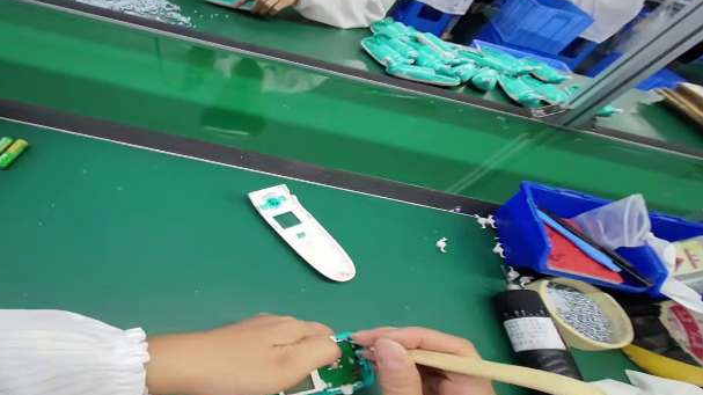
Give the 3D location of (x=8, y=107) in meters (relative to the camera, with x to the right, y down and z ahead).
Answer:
(-0.323, -0.117, 0.287)

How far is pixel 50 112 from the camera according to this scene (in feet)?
0.99

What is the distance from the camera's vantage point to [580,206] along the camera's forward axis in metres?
0.45

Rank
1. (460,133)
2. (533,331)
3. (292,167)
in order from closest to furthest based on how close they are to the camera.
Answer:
1. (533,331)
2. (292,167)
3. (460,133)

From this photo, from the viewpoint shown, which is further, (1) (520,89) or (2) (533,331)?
(1) (520,89)

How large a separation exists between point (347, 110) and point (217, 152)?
409 mm

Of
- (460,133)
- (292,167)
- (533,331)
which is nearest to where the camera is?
(533,331)

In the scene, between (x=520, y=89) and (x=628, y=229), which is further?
(x=520, y=89)

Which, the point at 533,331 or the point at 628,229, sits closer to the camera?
the point at 533,331

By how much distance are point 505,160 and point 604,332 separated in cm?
46.6

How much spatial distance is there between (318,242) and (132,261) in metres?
0.16

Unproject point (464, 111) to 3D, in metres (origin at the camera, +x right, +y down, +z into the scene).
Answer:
(0.202, -0.215, 0.782)

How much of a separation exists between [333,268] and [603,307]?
0.27 metres

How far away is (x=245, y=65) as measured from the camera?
98.0 centimetres

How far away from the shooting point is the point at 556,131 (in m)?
0.81

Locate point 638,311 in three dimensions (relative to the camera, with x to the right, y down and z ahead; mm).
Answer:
(248, 138, 395)

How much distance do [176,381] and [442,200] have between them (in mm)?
360

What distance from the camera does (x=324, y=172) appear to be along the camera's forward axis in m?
0.40

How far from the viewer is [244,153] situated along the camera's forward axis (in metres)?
0.38

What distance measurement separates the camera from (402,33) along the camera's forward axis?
812 millimetres

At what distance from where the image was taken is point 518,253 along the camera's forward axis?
40.0 centimetres

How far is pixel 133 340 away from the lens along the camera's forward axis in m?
0.16

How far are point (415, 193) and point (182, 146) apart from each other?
0.853 feet
